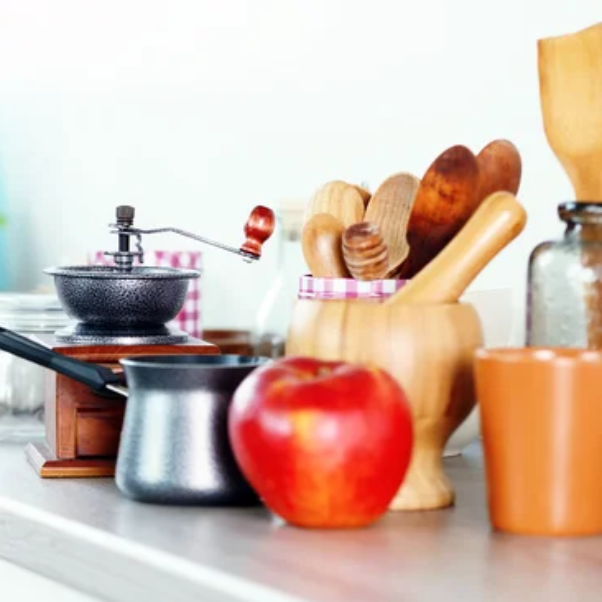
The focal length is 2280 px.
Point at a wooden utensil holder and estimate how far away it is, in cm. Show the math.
Pixel: (413, 364)
Endpoints: (356, 301), (453, 500)
Span in the image = √((453 − 356)² + (500 − 301)²) = 221 px
Real span ≈ 14.0 cm
Distance from the camera = focal length × real span / span in the image = 2280 × 14.0 / 221 = 144.4 cm
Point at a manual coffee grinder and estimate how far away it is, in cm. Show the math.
Pixel: (112, 338)
Endpoints: (40, 472), (257, 206)
Span in the image = √((257 − 40)² + (472 − 206)²) = 343 px
Real span ≈ 24.0 cm
Distance from the camera = focal length × real span / span in the image = 2280 × 24.0 / 343 = 159.5 cm
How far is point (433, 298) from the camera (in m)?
1.461
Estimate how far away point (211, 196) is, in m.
2.037
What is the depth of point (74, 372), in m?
1.533
